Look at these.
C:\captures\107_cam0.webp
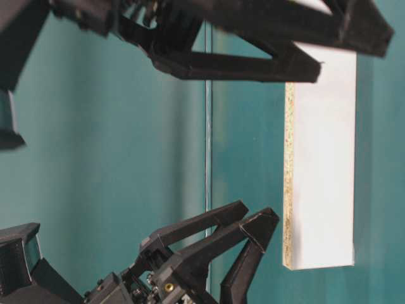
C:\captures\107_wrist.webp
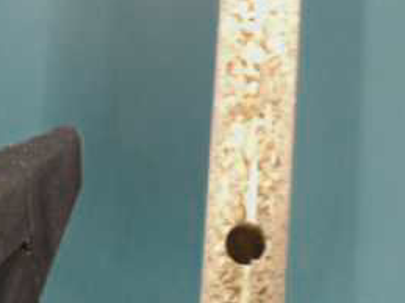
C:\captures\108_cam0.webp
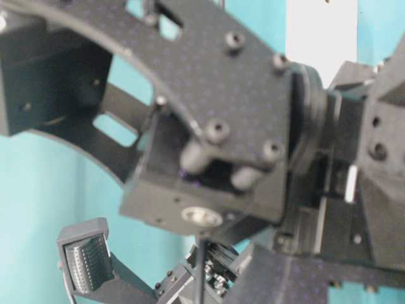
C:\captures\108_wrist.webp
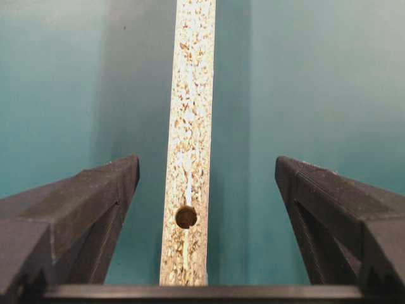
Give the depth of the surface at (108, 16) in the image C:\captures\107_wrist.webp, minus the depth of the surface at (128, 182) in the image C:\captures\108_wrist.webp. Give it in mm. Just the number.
85
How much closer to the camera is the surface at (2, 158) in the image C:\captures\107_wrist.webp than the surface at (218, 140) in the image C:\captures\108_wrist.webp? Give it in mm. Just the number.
48
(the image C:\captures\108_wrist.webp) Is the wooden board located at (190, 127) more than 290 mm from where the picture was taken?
Nope
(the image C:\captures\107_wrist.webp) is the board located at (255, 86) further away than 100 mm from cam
Yep
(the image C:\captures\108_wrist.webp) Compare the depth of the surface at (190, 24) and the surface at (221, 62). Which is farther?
surface at (221, 62)
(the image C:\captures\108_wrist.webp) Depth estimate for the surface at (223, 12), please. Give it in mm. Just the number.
206
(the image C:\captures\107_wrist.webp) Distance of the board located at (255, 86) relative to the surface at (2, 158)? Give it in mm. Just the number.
57
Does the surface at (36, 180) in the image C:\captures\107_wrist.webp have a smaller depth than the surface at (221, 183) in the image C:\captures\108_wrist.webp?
Yep
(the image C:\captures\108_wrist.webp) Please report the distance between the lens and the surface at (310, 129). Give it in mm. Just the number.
194
